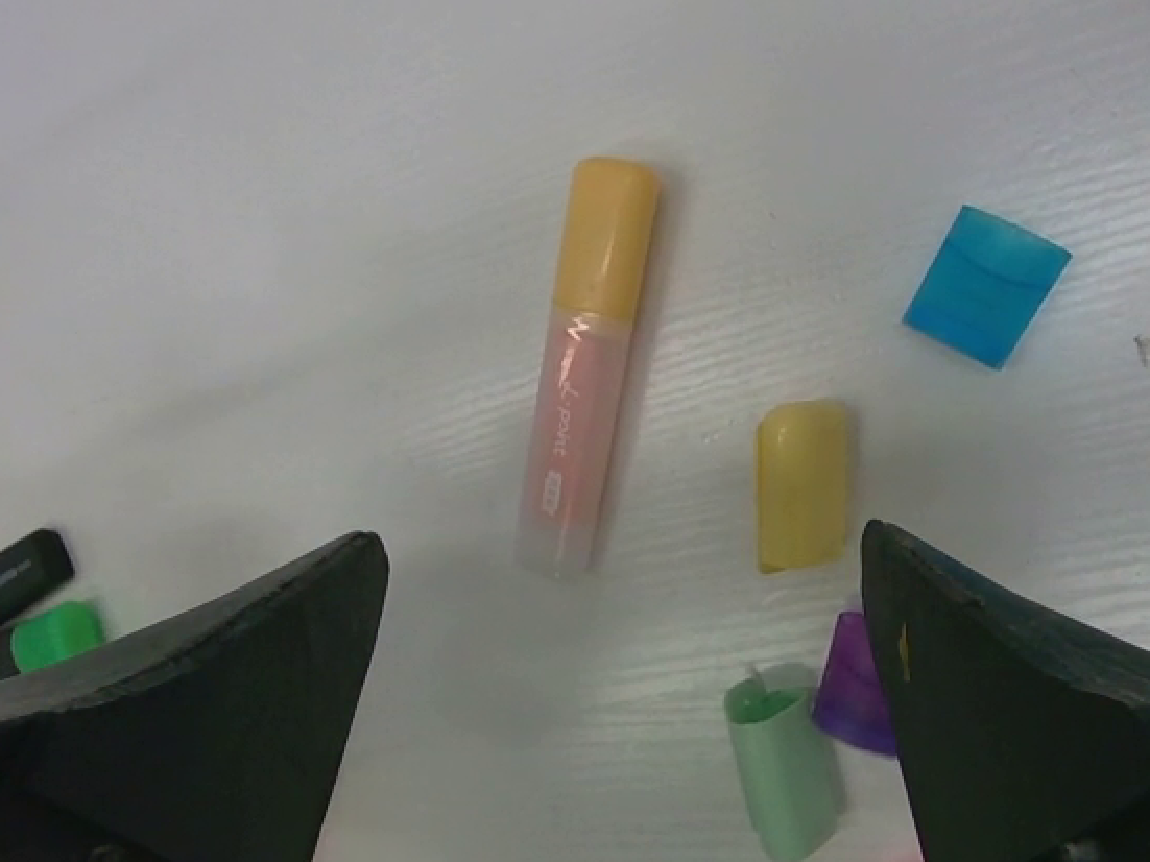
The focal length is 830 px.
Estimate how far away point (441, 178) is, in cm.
24.9
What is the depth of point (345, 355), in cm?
27.0
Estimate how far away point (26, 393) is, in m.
0.33
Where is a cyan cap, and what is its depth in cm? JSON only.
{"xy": [994, 272], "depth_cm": 18.5}
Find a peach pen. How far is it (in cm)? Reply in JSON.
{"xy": [614, 193], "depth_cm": 21.1}
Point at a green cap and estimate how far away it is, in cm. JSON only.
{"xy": [785, 756], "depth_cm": 20.9}
